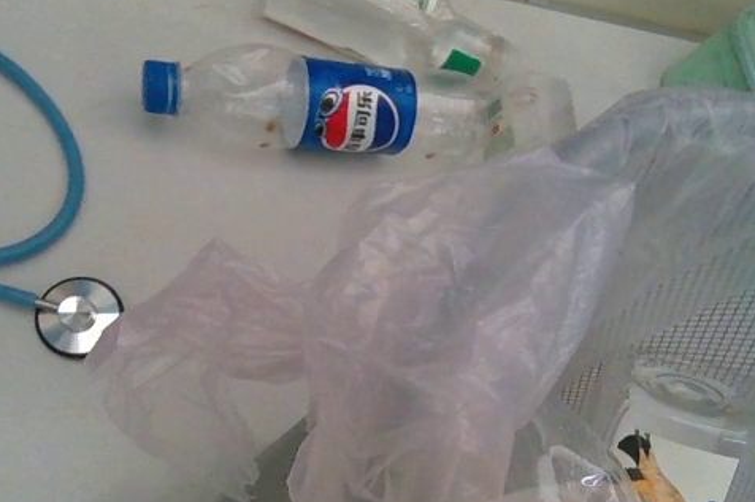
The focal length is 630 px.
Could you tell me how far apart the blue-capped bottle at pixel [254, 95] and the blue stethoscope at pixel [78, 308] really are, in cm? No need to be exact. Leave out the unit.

16

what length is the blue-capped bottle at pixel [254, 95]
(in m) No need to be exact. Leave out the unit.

0.24

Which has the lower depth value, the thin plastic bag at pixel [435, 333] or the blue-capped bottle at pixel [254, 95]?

thin plastic bag

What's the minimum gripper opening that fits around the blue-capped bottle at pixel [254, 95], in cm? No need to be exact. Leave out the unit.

5

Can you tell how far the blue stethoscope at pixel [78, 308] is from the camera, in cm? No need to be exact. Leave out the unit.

34

